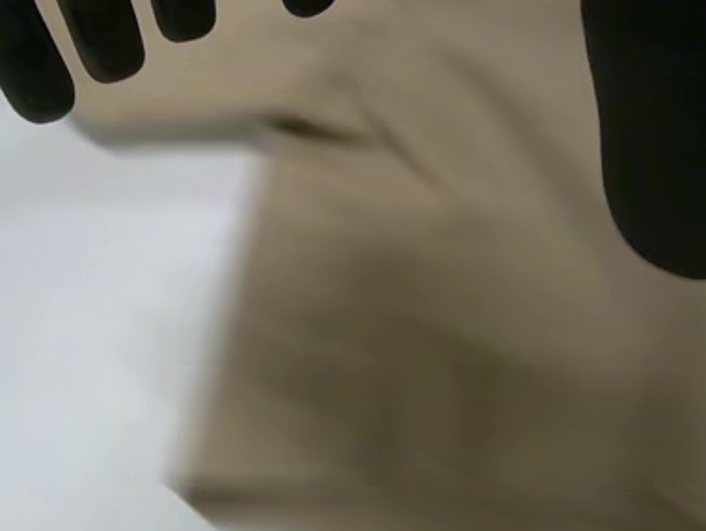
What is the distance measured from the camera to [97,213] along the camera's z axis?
0.388m

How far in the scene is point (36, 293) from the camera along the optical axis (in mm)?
374

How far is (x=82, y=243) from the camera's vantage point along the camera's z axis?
0.379m

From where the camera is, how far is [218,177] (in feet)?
1.231

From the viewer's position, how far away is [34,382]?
1.125 feet

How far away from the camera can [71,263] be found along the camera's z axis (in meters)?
0.375

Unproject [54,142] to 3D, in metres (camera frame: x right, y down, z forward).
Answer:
(-0.189, -0.078, 0.447)

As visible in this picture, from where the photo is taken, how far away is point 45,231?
398 millimetres

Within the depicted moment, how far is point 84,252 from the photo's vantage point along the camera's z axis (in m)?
0.376

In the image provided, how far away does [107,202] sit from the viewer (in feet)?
1.278
